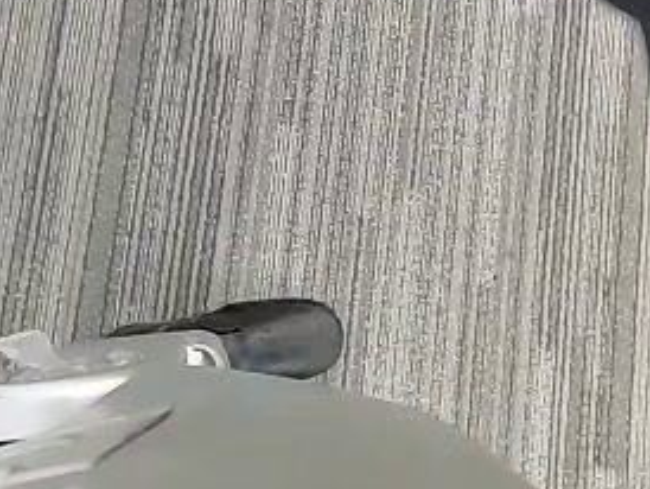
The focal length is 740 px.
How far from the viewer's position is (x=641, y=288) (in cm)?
62.4

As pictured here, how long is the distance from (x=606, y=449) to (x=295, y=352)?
0.904 ft

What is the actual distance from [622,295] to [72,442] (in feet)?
1.883

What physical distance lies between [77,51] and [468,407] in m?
0.413

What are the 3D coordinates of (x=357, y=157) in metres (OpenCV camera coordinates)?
(0.026, -0.071, 0.594)

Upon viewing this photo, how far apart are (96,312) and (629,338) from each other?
16.92 inches

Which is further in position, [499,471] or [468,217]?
[468,217]

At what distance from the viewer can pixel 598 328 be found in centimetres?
62.0

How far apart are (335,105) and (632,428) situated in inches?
14.32

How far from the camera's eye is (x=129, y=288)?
1.890 feet

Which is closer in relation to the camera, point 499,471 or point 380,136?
point 499,471

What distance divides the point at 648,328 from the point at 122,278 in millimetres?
431

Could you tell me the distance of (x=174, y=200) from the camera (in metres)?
0.578

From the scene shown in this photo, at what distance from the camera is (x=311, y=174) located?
0.589 metres

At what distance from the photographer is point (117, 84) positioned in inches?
22.58

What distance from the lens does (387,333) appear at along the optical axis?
1.962 feet

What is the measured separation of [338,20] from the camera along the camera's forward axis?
23.27 inches

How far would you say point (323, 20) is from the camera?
59.0cm

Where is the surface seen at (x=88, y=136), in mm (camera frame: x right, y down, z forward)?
(-177, -83, 572)

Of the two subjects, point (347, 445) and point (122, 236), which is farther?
point (122, 236)

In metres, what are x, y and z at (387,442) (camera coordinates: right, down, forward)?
(0.010, 0.029, 0.115)
